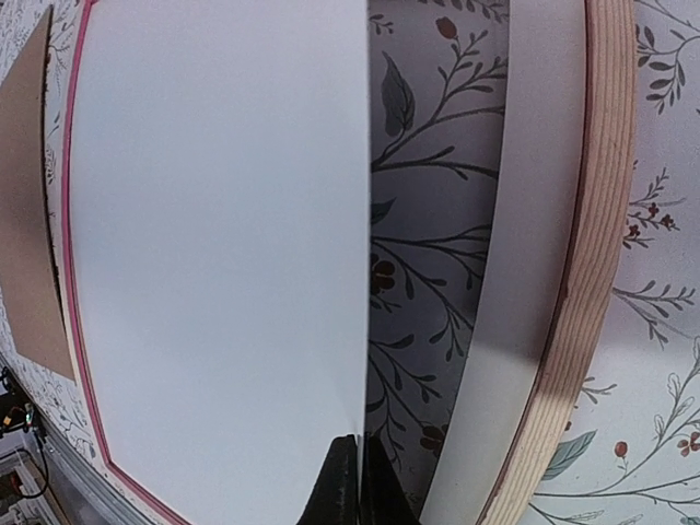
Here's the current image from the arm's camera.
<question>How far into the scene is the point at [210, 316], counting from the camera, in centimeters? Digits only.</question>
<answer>17.7</answer>
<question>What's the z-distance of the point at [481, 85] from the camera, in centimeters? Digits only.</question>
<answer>11.3</answer>
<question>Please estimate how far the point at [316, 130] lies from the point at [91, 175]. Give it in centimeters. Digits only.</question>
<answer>17.6</answer>
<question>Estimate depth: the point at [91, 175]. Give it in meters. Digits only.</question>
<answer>0.205</answer>
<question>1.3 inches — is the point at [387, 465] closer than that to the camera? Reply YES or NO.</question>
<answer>NO</answer>
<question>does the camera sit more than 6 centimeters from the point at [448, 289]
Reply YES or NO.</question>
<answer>YES</answer>
